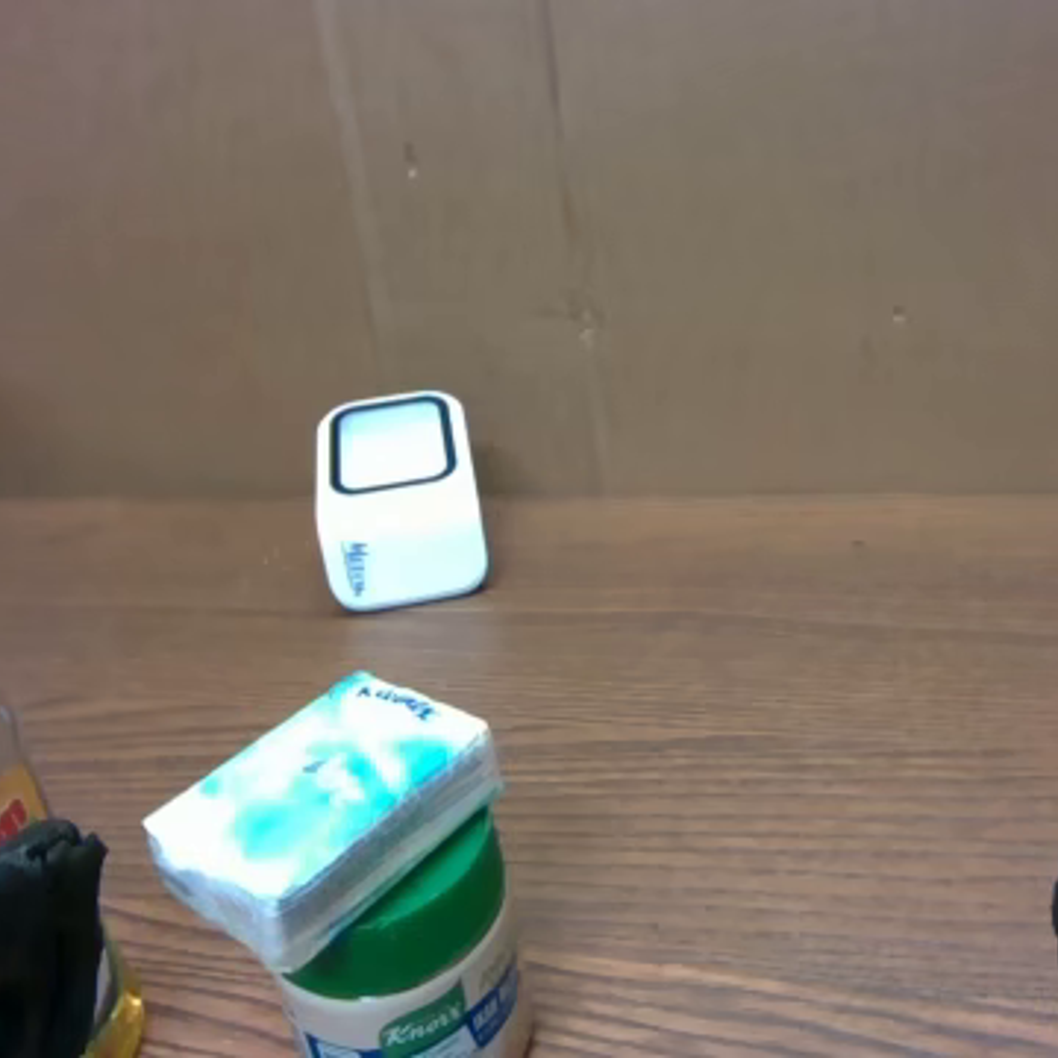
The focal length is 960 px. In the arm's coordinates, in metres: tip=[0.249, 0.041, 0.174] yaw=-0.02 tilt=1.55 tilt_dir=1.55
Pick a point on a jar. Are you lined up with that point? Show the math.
Jar: pixel (407, 988)
Where the gripper would land if lowered straight down: below the picture
Error right in the picture ≈ -0.061 m
Error up in the picture ≈ 0.090 m
Picture right, in the arm's axes = (cos(yaw), sin(yaw)) = (cos(-0.02), sin(-0.02)) = (1.000, -0.020)
Picture up, in the arm's axes = (-sin(yaw), cos(yaw)) = (0.020, 1.000)
Move = error right × picture right + error up × picture up = -0.061 × (1.000, -0.020) + 0.090 × (0.020, 1.000) = (-0.059, 0.091) m
Target = tip + move = (0.249, 0.041) + (-0.059, 0.091) = (0.190, 0.132) m
Length of the move = √((-0.059)² + 0.091²) = 0.108 m
Lined up (within 0.02 m)? 0.108 ≥ 0.02, so no
